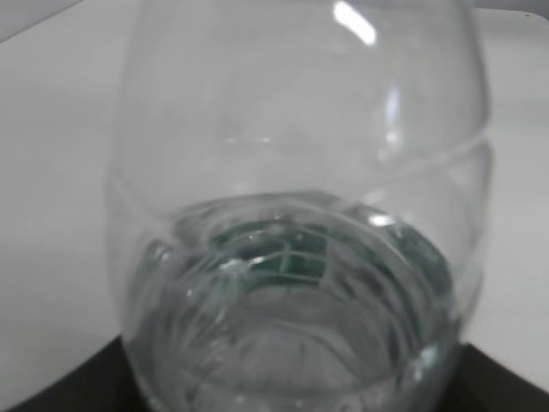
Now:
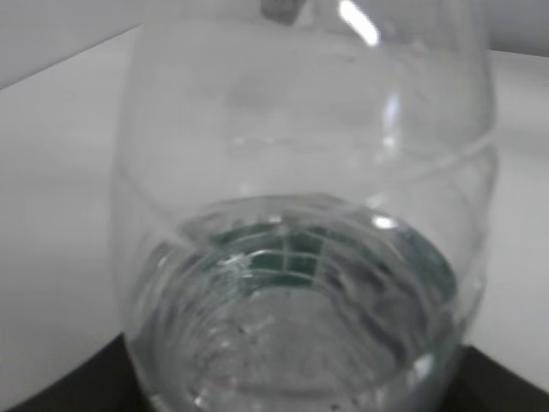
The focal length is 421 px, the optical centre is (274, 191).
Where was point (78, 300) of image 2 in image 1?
[19, 293]
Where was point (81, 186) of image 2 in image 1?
[18, 176]
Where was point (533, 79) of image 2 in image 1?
[479, 31]
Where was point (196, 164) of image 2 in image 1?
[140, 142]
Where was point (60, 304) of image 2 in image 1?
[0, 298]
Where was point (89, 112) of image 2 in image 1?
[24, 97]
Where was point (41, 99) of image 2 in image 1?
out of view
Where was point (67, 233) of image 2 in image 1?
[4, 225]
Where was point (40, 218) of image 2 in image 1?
out of view
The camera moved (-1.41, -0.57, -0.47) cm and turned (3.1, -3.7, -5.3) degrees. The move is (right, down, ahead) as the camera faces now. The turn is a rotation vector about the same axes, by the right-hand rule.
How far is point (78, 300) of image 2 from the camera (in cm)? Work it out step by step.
Same point in image 1: (19, 293)
Lens distortion: small
Corrected for the turn = (19, 293) rotated by (-3.1, 3.7, 5.3) degrees = (43, 291)
Parallax in x = 43 - 78 = -35 px
Pixels from centre = 43 - 274 = -231 px
Depth = (focal length * move right - pixels from centre * move ahead) / parallax = (421 * (-1.41) - (-231) * (-0.47)) / (-35) = (-593.61 - 108.57) / (-35) = -702.18 / (-35) = 20.1 cm
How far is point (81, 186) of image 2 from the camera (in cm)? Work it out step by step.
Same point in image 1: (18, 176)
Lens distortion: small
Corrected for the turn = (18, 176) rotated by (-3.1, 3.7, 5.3) degrees = (56, 177)
Parallax in x = 56 - 81 = -25 px
Pixels from centre = 56 - 274 = -218 px
Depth = (focal length * move right - pixels from centre * move ahead) / parallax = (421 * (-1.41) - (-218) * (-0.47)) / (-25) = (-593.61 - 102.46) / (-25) = -696.07 / (-25) = 27.8 cm
